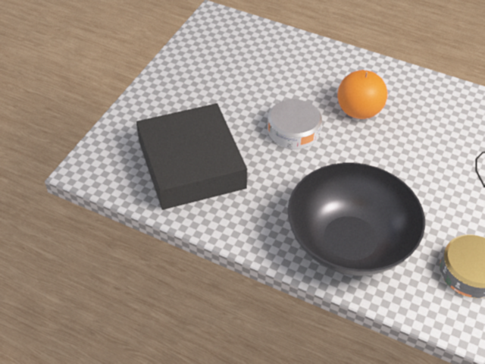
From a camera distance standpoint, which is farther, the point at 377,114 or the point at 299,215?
the point at 377,114

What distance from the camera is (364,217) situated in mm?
1027

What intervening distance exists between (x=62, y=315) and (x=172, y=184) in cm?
86.1

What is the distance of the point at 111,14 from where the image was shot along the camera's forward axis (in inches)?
98.46

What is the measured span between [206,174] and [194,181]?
2.1cm

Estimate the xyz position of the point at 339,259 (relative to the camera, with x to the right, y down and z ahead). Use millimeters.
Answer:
(133, 107, 978)

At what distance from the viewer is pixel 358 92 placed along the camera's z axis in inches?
43.69

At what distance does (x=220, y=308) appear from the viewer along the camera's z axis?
68.90 inches

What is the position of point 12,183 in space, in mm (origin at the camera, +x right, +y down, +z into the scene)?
(-647, 3, 1999)

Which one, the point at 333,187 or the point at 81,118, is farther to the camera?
the point at 81,118

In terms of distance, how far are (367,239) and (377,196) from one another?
68mm

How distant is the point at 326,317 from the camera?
5.701ft

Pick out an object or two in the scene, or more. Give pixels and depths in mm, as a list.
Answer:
- bowl [356,218]: 1026 mm
- box [191,155]: 1043 mm

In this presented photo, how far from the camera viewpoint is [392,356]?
167.4 cm

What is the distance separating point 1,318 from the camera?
172.3 cm

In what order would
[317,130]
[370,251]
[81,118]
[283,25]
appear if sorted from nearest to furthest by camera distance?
[370,251], [317,130], [283,25], [81,118]

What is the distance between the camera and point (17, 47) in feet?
7.81

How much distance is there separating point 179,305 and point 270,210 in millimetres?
787
